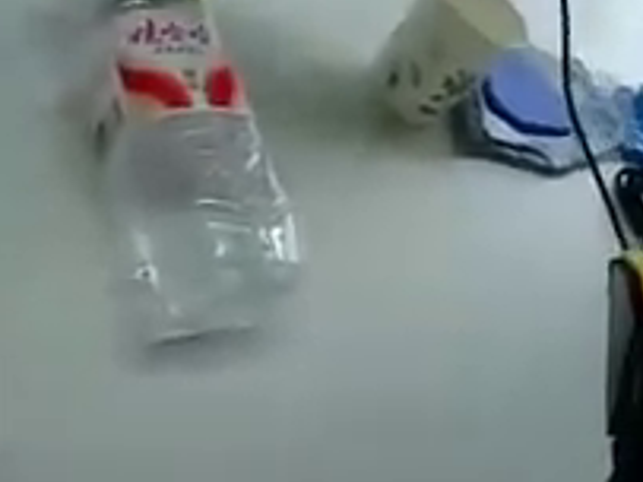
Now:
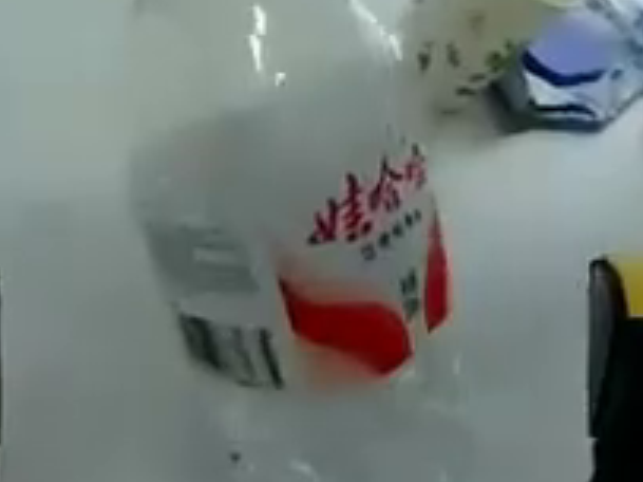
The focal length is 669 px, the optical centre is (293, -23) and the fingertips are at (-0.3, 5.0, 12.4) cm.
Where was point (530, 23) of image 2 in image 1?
[480, 59]
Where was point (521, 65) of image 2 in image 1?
[479, 98]
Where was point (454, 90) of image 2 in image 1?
[418, 107]
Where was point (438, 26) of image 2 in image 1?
[408, 50]
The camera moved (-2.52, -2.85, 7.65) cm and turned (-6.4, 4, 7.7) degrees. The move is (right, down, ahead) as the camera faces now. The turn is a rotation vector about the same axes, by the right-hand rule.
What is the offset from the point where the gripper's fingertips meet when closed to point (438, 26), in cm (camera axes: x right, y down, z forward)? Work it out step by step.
In image 1: (408, 50)
Lens distortion: small
Corrected for the turn = (408, 50) rotated by (6.4, -4, -7.7) degrees = (364, -38)
Shift in x = 364 - 438 = -74 px
Pixels from centre = 364 - 293 = 71 px
Depth = (focal length · move right - pixels from centre · move ahead) / shift = (669 · (-2.52) - 71 · 7.65) / (-74) = (-1685.88 - 543.15) / (-74) = -2229.03 / (-74) = 30.1 cm
Right of the camera = (x - centre x) · depth / focal length = (438 - 293) · 30.1 / 669 = 6.5 cm
Down from the camera = (y - centre y) · depth / focal length = (26 - (-23)) · 30.1 / 669 = 2.2 cm
Offset = (right, down, depth) - fingertips = (6.5, 2.2, 30.1) - (-0.3, 5.0, 12.4) = (6.8, -2.8, 17.7) cm
Is that point where the fingertips would close? no
